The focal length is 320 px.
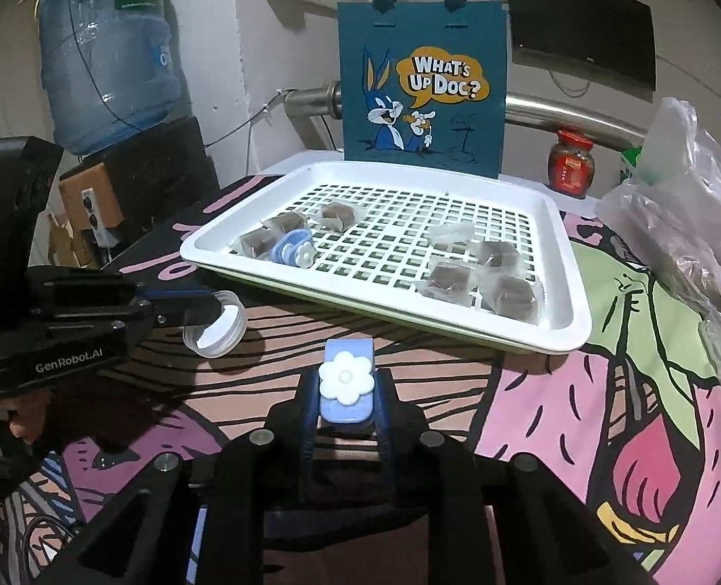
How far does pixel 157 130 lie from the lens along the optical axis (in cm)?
40.7

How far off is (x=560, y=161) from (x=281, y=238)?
445mm

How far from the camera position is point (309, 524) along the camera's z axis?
0.112m

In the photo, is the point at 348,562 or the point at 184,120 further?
the point at 184,120

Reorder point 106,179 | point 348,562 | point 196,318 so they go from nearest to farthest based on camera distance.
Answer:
point 348,562, point 196,318, point 106,179

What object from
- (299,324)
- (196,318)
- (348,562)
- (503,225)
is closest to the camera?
(348,562)

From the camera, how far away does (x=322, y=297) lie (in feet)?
0.624

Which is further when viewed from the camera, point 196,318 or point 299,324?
point 299,324

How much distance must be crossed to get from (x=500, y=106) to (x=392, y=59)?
178 millimetres

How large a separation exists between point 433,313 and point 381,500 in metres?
0.099

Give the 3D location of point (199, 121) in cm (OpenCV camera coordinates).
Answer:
(-33.1, -36.1, 52.8)

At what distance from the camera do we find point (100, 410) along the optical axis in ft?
0.494

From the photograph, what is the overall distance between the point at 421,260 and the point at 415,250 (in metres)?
0.017

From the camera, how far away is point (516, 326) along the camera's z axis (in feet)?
0.510

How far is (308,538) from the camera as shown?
0.107 meters

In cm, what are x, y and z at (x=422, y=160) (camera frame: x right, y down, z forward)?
(10.0, -20.9, 46.5)

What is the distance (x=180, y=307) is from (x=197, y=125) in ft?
1.659

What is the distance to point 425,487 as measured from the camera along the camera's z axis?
0.211 ft

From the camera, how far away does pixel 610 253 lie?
275 millimetres

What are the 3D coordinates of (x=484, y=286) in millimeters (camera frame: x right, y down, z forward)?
(81, -4, 194)

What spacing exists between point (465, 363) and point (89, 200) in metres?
0.554

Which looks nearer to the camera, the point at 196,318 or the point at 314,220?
the point at 196,318

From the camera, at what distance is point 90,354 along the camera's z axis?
92 mm
